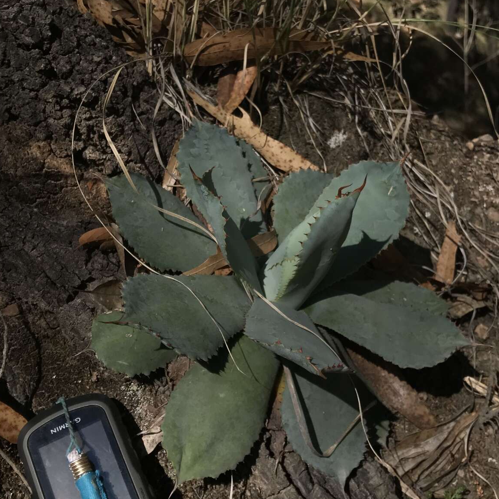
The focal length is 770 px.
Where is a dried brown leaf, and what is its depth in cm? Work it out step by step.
Pixel: (248, 45)
Opposite edges: (183, 52), (328, 42)
Size in pixels = √((328 − 183)² + (52 − 42)²) = 145 px
True size ≈ 9.8 cm
Depth = focal length × true size / size in pixels = 770 × 9.8 / 145 = 52.0 cm
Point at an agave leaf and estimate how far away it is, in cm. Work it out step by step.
Pixel: (390, 321)
Opposite edges: (316, 298), (464, 344)
Size in pixels = √((464 − 316)² + (344 − 298)²) = 155 px
True size ≈ 8.3 cm
Depth = focal length × true size / size in pixels = 770 × 8.3 / 155 = 41.2 cm
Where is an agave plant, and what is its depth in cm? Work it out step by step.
Pixel: (263, 300)
Opposite edges: (179, 149), (362, 456)
Size in pixels = √((362 − 179)² + (456 − 149)²) = 357 px
True size ≈ 18.7 cm
Depth = focal length × true size / size in pixels = 770 × 18.7 / 357 = 40.3 cm
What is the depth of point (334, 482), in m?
0.40
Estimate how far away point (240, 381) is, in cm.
39.2
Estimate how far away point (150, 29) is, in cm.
49.5
